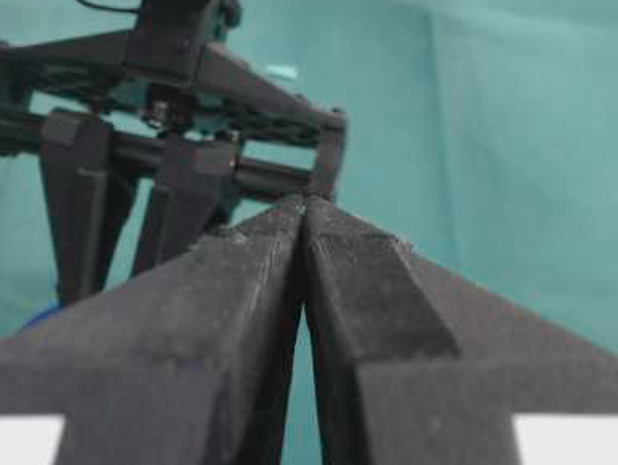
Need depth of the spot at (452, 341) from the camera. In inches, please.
2.6in

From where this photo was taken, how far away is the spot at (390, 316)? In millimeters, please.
74mm

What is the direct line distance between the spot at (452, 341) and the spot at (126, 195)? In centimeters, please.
31.1cm

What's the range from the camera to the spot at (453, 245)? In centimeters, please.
51.9cm

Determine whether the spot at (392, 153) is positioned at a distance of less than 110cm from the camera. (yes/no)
yes

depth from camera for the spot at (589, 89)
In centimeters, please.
62.0cm

